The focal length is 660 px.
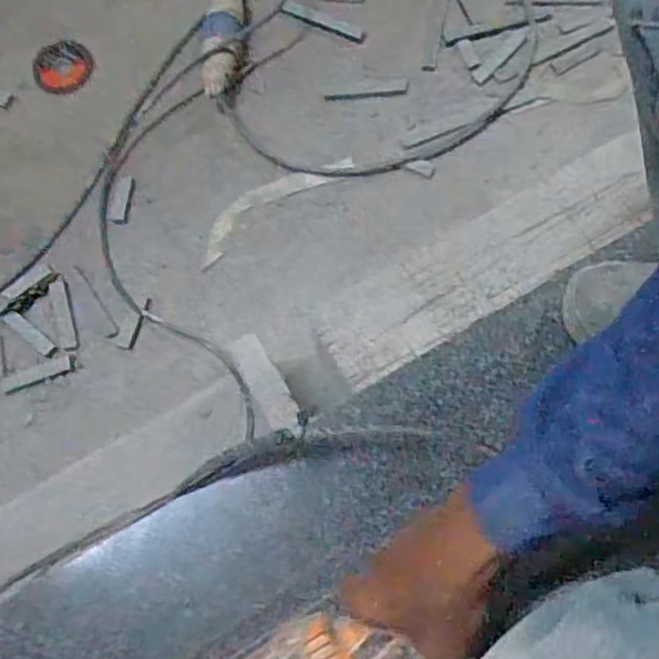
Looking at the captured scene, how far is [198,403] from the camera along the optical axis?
748mm

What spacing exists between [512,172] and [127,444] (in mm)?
572

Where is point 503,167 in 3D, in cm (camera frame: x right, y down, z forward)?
(22.1, -20.6, 84.4)

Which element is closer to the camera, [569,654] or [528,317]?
[569,654]

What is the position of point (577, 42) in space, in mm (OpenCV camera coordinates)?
(331, -382, 885)

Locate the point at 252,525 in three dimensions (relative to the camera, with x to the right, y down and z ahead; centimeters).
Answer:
(-6.7, 17.1, 57.8)

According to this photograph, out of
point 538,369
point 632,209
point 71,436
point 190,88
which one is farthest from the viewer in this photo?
point 190,88

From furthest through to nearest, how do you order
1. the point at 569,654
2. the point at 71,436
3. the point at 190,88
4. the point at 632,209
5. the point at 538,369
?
1. the point at 190,88
2. the point at 71,436
3. the point at 632,209
4. the point at 538,369
5. the point at 569,654

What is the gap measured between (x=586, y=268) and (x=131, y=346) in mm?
503

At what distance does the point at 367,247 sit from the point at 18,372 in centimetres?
43.6

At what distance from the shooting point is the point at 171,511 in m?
0.575

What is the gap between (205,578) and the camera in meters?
0.566

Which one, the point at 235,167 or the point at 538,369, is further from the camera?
the point at 235,167

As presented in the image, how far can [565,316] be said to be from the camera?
618 mm

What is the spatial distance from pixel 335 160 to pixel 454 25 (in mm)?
252

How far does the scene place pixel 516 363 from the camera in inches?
24.06

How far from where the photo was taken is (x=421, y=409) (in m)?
0.606

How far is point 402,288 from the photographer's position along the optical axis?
2.187ft

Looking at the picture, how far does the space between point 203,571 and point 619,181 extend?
55.8cm

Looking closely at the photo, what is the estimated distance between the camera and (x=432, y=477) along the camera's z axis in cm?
59.1

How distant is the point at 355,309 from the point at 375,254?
0.178m

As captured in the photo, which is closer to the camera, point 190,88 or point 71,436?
point 71,436

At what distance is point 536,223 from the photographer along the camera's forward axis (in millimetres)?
679
